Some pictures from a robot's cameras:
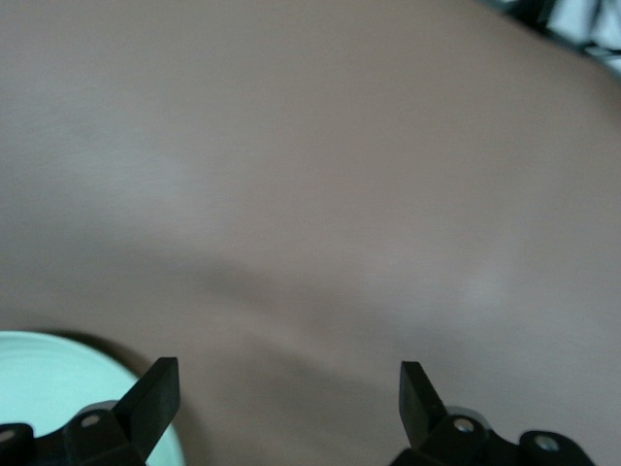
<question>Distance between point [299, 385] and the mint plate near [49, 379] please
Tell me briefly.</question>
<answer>Straight line: 15.9 cm.</answer>
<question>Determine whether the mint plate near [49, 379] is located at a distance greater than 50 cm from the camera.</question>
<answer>No.</answer>
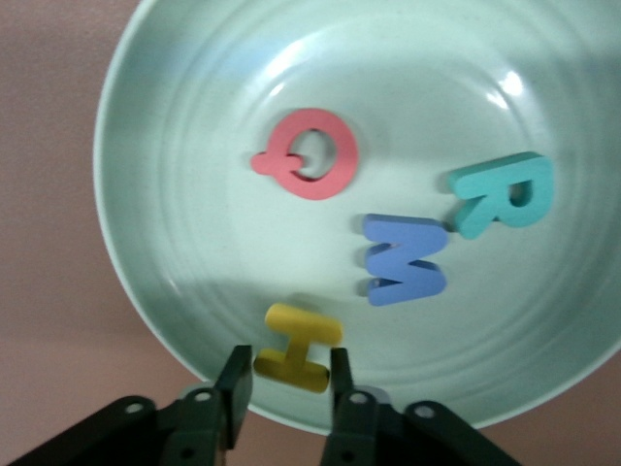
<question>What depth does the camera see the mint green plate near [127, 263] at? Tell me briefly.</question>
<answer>Depth: 14.6 cm.</answer>
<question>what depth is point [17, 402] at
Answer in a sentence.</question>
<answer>I'd estimate 22.0 cm.</answer>
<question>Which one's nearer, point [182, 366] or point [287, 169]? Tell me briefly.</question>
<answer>Point [287, 169], by the look of it.</answer>
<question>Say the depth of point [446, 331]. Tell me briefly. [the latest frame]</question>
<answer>Depth: 16.7 cm.</answer>
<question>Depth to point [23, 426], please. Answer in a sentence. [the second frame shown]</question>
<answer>That's 22.9 cm.</answer>
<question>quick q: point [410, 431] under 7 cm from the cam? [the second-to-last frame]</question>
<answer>No.</answer>
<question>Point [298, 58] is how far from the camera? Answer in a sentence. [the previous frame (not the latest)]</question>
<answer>The camera is 26.3 cm from point [298, 58].</answer>
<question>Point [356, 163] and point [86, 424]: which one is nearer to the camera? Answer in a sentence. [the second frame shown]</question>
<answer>Point [86, 424] is in front.</answer>
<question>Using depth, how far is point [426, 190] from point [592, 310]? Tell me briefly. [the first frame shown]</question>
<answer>16.4 cm</answer>
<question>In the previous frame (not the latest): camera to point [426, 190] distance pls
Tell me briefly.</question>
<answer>Looks like 27.4 cm.</answer>
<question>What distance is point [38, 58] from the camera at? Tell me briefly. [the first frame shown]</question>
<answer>Roughly 24.1 cm from the viewpoint.</answer>
